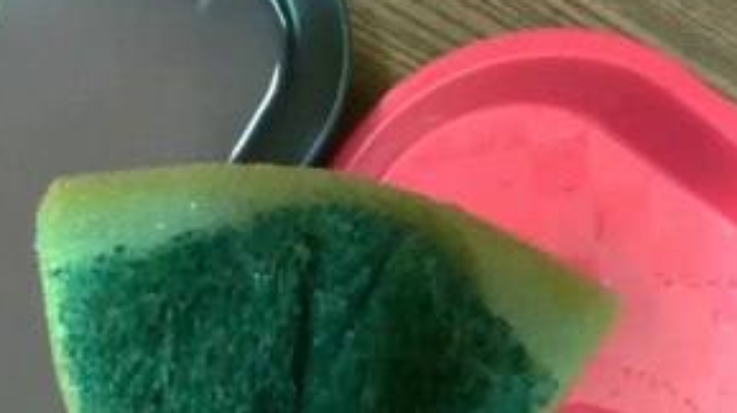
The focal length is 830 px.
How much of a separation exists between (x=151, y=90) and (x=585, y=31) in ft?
0.278

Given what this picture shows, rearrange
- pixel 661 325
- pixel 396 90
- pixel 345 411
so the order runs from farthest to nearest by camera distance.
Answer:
pixel 661 325 > pixel 396 90 > pixel 345 411

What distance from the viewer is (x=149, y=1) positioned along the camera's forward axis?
0.165 m

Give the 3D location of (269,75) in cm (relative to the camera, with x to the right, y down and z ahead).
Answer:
(-2.1, -2.6, 17.1)

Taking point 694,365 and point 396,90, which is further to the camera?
point 694,365

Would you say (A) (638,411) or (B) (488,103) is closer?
(B) (488,103)

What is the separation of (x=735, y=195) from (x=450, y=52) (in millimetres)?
68

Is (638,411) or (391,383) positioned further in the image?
(638,411)

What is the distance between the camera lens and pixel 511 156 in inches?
7.17

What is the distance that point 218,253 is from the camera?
0.076m

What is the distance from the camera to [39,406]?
0.575 ft

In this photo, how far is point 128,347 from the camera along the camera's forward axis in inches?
2.87

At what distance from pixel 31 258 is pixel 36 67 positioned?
0.130 feet

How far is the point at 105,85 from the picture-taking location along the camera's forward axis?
16.6 cm

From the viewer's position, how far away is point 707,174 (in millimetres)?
185

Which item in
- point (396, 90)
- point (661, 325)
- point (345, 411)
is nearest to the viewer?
point (345, 411)

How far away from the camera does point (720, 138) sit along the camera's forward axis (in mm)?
176

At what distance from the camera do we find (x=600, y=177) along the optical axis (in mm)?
186

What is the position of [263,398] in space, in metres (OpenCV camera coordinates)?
(-0.010, 0.017, 0.073)

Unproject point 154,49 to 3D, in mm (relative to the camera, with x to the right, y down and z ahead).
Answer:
(-43, -31, 167)

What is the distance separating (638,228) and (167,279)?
0.455ft
